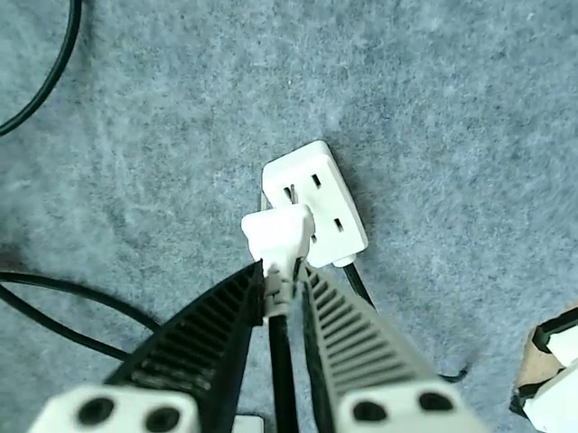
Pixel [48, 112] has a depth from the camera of sixteen centimetres.
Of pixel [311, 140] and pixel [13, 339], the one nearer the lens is pixel [311, 140].
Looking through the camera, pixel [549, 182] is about eighteen centimetres away.
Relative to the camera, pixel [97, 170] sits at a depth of seventeen centimetres.
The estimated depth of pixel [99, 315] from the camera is twenty-one centimetres.
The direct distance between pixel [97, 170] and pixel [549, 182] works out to twenty centimetres.
